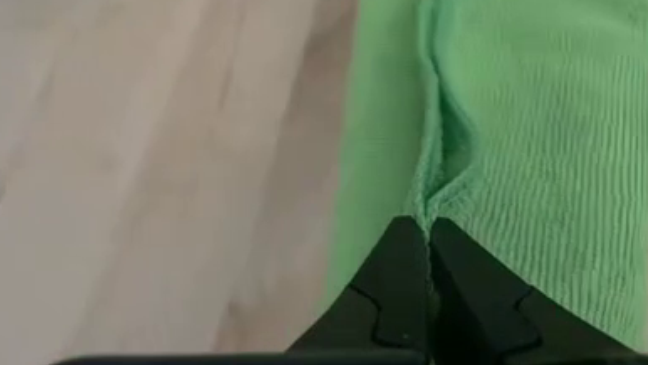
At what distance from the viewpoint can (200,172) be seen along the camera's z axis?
19.6 cm

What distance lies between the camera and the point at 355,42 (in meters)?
0.207

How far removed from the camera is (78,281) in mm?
187

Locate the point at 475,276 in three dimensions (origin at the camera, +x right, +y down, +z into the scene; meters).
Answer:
(0.022, 0.014, 0.078)

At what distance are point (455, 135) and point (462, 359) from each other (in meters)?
0.110

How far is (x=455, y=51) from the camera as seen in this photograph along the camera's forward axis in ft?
0.624

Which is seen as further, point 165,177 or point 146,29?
point 146,29

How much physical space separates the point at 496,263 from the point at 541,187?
0.098 meters

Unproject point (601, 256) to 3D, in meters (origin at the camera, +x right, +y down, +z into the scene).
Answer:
(0.086, 0.023, 0.161)

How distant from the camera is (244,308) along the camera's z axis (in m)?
0.176

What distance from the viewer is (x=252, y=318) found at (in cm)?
17.5

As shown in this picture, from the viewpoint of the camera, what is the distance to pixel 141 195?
7.68 inches

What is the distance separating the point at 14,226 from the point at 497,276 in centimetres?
17.6

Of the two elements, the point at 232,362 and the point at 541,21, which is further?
the point at 541,21

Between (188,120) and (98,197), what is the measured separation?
0.132ft

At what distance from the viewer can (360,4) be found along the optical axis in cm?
21.2

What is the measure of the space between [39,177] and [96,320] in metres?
0.058

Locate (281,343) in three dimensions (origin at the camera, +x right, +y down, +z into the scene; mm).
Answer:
(-12, 48, 171)

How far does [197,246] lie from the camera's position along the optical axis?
7.31 inches

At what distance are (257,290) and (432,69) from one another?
0.094 m

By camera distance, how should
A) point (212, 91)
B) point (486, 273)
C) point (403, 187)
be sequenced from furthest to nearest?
point (212, 91), point (403, 187), point (486, 273)

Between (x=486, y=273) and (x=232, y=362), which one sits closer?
(x=232, y=362)

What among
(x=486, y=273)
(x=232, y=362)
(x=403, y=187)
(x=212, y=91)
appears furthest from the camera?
(x=212, y=91)
